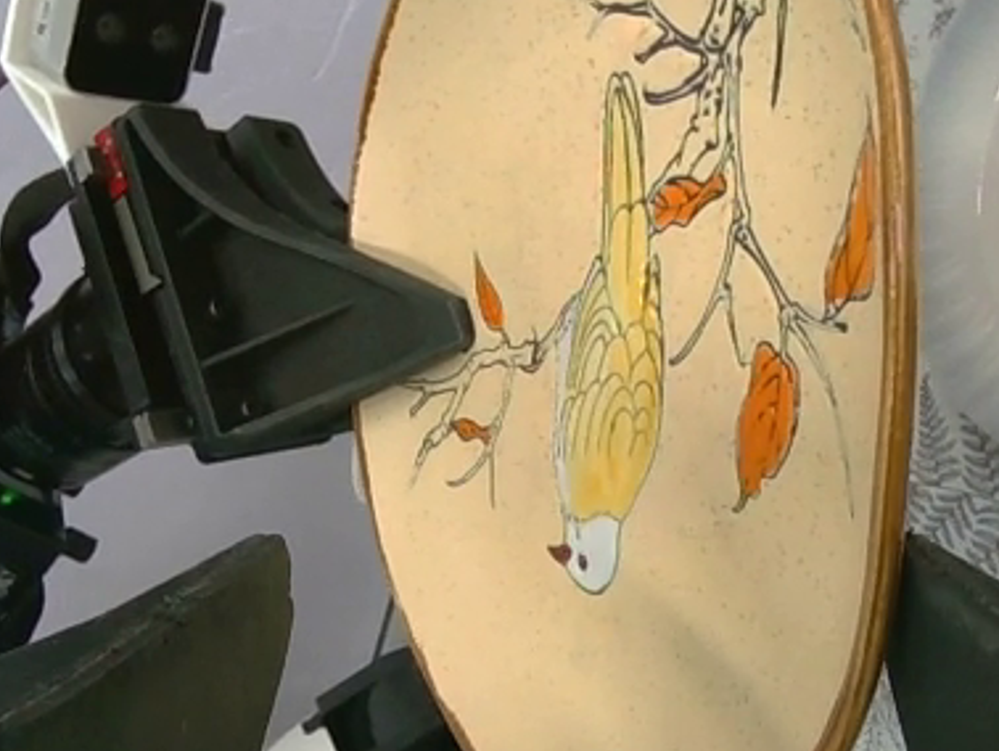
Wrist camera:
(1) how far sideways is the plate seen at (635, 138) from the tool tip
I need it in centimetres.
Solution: It comes to 0.9 cm right.
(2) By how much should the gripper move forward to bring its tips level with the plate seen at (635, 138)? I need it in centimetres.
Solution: Around 7.9 cm to go.
